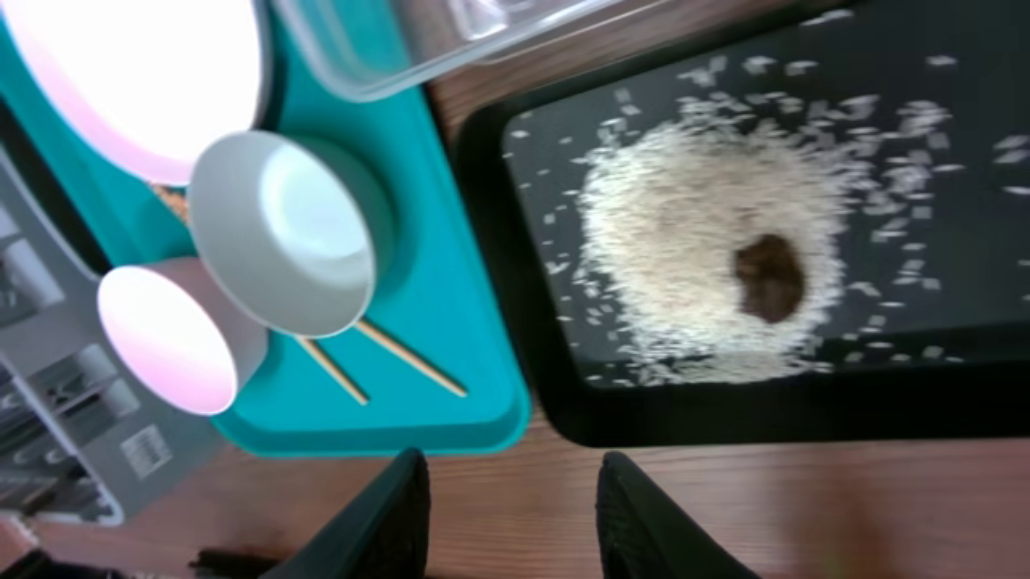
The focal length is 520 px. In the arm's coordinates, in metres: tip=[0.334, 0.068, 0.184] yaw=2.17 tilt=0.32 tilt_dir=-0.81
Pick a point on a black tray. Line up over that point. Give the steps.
Black tray: pixel (924, 401)
Spot straight below the gripper: (633, 190)
Error right in the picture ≈ 0.141 m
Error up in the picture ≈ -0.078 m
Picture right, in the arm's axes = (cos(yaw), sin(yaw)) = (cos(2.17), sin(2.17)) = (-0.564, 0.826)
Picture up, in the arm's axes = (-sin(yaw), cos(yaw)) = (-0.826, -0.564)
Move = error right * picture right + error up * picture up = 0.141 * (-0.564, 0.826) + (-0.078) * (-0.826, -0.564) = (-0.015, 0.160) m
New position = tip + move = (0.334, 0.068) + (-0.015, 0.160) = (0.319, 0.228) m
Length of the move = sqrt((-0.015)^2 + 0.160^2) = 0.161 m
Lined up to begin with (within 0.02 m)? 0.161 >= 0.02, so no
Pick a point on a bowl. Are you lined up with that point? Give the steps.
Bowl: pixel (292, 216)
Spot straight below the gripper: (633, 190)
Error right in the picture ≈ -0.205 m
Error up in the picture ≈ -0.037 m
Picture right, in the arm's axes = (cos(yaw), sin(yaw)) = (cos(2.17), sin(2.17)) = (-0.564, 0.826)
Picture up, in the arm's axes = (-sin(yaw), cos(yaw)) = (-0.826, -0.564)
Move = error right * picture right + error up * picture up = -0.205 * (-0.564, 0.826) + (-0.037) * (-0.826, -0.564) = (0.146, -0.148) m
New position = tip + move = (0.334, 0.068) + (0.146, -0.148) = (0.480, -0.080) m
Length of the move = sqrt(0.146^2 + (-0.148)^2) = 0.208 m
Lined up (within 0.02 m)? 0.208 >= 0.02, so no
